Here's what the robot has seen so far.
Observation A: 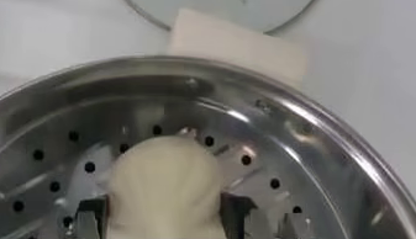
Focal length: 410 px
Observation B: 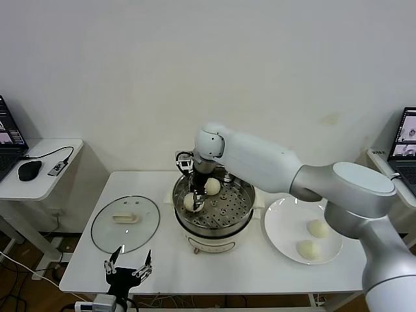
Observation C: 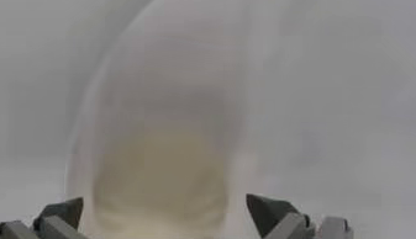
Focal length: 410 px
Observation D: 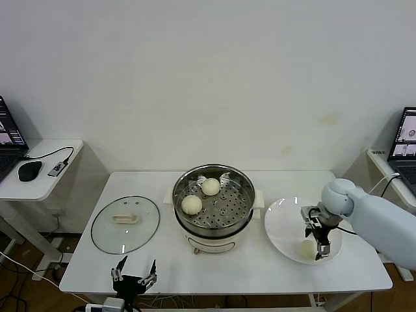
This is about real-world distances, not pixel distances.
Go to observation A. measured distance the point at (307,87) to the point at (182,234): 0.28 meters.
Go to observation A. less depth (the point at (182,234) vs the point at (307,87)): The point at (182,234).
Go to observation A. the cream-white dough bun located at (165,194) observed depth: 0.23 meters.
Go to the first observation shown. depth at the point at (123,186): 0.23 meters.
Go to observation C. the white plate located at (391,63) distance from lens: 0.26 meters.
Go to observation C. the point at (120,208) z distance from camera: 0.25 meters.
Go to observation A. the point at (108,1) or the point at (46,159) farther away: The point at (108,1).
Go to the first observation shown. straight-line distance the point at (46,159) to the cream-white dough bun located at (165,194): 0.08 meters.
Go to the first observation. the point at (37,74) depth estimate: 0.39 meters.
